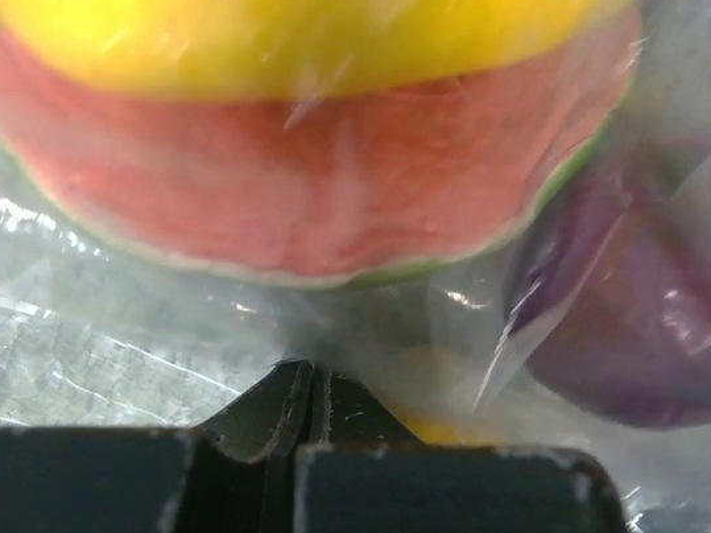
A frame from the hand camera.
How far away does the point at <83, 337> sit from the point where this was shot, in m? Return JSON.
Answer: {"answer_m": 0.155}
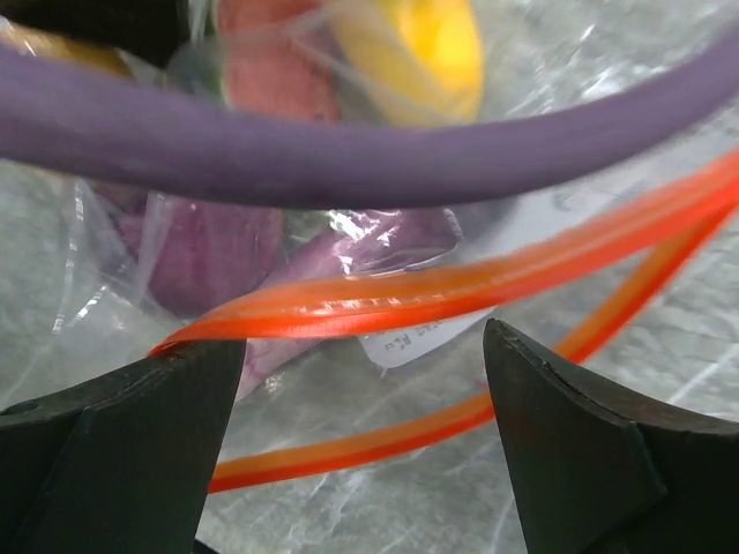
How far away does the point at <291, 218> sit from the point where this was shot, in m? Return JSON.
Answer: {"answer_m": 0.215}
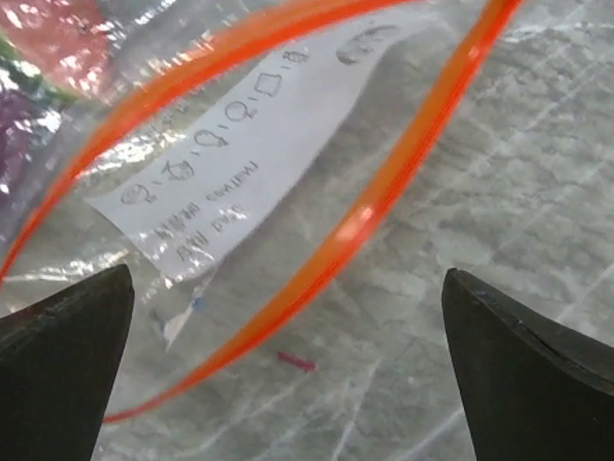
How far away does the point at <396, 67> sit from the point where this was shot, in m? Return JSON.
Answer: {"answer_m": 0.238}
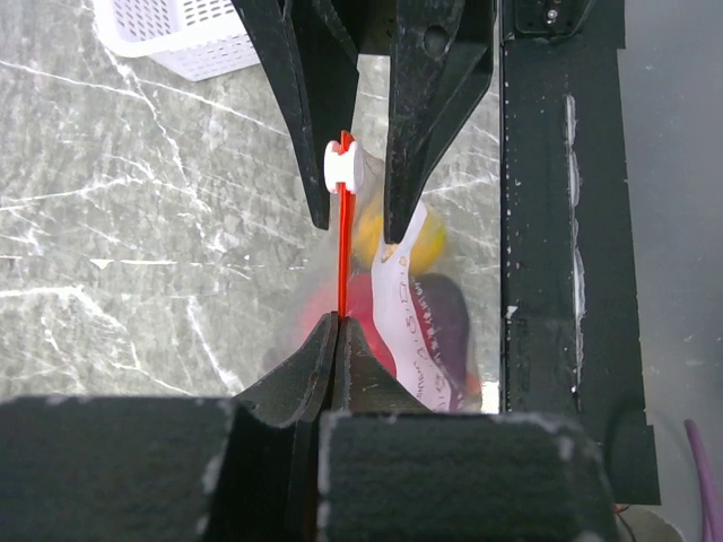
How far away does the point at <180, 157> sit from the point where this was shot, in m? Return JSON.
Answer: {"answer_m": 0.487}
